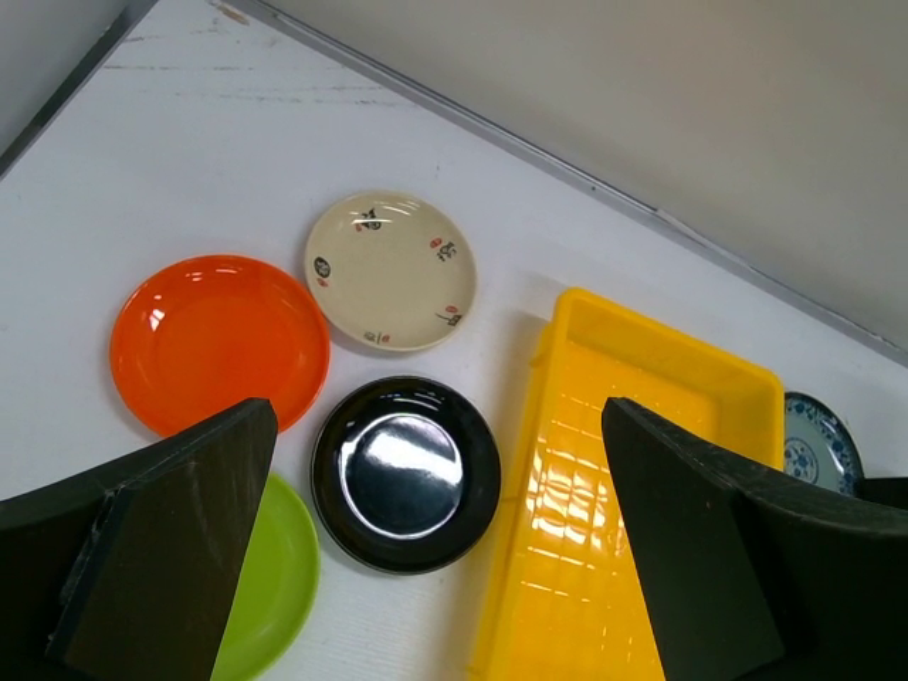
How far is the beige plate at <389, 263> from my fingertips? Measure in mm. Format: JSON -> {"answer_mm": 359}
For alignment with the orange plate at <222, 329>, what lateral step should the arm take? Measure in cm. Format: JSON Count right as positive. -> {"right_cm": -17.4}
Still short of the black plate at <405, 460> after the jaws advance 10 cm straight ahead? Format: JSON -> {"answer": true}
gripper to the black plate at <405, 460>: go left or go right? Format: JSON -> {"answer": "left"}
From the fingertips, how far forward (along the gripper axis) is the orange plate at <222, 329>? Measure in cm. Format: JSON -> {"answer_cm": 19.6}
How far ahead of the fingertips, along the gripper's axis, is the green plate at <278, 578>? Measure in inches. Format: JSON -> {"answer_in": 1.4}
